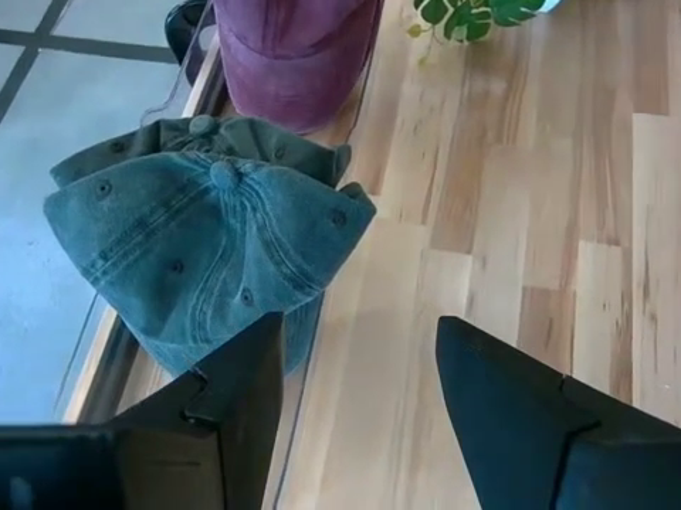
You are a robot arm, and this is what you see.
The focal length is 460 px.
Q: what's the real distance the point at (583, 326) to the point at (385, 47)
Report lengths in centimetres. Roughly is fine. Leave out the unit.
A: 36
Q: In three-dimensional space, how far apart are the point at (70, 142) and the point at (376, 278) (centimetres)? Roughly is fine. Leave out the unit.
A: 161
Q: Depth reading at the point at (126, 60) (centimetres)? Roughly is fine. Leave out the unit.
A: 174
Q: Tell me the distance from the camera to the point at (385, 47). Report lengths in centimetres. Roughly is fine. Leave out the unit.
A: 52
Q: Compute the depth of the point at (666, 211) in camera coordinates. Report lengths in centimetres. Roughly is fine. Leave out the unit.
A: 42
